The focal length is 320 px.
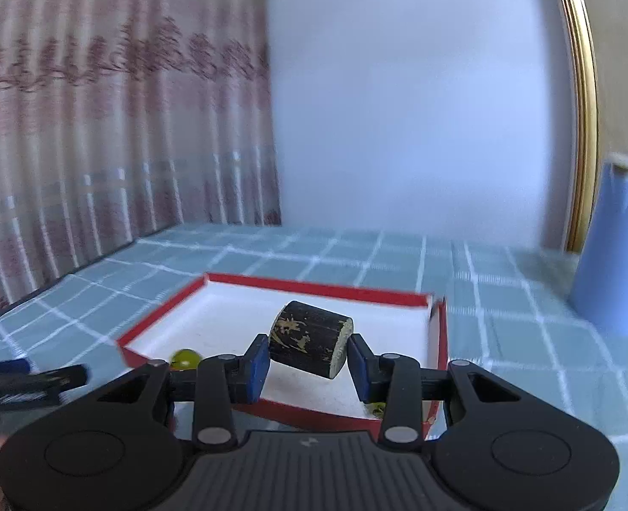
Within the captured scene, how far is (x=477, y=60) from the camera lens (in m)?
0.798

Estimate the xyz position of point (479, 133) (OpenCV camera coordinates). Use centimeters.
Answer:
(53.9, -40.0, 88.6)

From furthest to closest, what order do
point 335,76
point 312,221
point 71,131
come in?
point 312,221 → point 335,76 → point 71,131

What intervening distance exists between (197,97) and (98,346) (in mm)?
1028

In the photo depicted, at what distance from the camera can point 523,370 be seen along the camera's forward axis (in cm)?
26.4

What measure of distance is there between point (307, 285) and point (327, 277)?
9.6 centimetres

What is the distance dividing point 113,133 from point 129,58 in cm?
28.0

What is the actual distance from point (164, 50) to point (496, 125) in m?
1.141

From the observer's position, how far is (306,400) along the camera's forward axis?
26.2cm

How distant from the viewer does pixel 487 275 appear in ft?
1.538

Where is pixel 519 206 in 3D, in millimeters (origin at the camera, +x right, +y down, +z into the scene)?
(672, -165, 880)

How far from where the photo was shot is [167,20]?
2.692 ft

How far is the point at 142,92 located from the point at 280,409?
1.178 metres

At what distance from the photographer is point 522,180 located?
84.7 centimetres

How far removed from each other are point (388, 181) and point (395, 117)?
0.240 metres

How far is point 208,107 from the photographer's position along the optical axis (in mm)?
1140

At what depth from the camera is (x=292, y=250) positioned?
0.612 m

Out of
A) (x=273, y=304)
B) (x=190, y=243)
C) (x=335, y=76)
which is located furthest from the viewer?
(x=335, y=76)

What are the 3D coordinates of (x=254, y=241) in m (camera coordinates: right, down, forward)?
(-0.128, -0.031, 0.675)

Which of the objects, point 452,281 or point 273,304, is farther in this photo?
point 452,281

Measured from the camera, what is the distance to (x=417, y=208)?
110.4 cm

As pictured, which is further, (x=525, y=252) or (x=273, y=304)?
(x=525, y=252)

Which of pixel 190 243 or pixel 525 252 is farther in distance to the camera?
pixel 190 243
